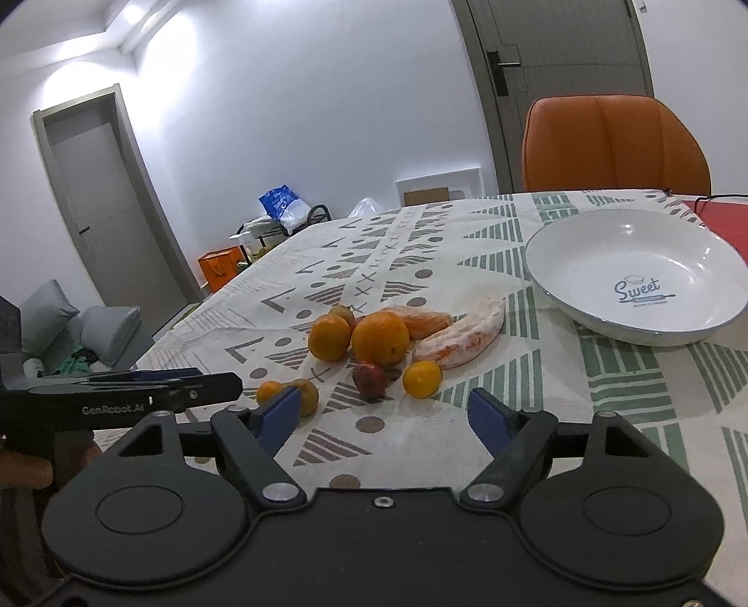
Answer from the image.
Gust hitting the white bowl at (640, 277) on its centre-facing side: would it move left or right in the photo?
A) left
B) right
B)
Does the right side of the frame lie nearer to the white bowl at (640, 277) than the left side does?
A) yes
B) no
A)
